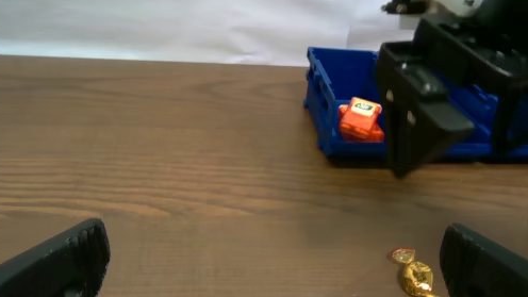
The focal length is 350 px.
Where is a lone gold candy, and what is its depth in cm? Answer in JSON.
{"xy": [414, 275], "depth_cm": 27.2}
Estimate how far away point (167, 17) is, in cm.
57.6
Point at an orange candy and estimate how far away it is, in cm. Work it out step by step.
Position in the image: (362, 119)
Edge pixels: (346, 112), (374, 125)
Size in pixels = √((374 − 346)² + (125 − 112)²) = 31 px
Actual size ≈ 3.5 cm
Distance from the camera = focal length × actual size / size in pixels = 350 × 3.5 / 31 = 39.5 cm
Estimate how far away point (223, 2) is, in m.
0.57
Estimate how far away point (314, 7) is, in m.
0.58
